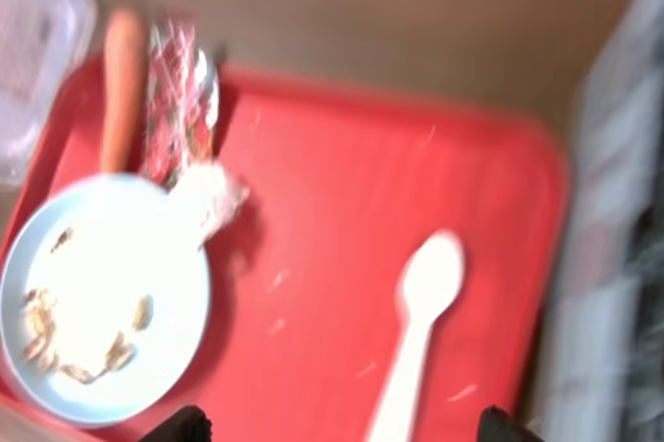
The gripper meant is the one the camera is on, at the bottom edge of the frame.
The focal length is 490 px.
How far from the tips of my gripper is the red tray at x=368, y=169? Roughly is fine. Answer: That's about 0.27 metres.
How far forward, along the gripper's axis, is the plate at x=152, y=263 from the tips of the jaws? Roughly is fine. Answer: Looks like 0.26 metres.
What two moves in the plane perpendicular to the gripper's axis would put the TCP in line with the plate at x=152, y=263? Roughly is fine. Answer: The gripper should go 0.15 metres left and 0.09 metres down.
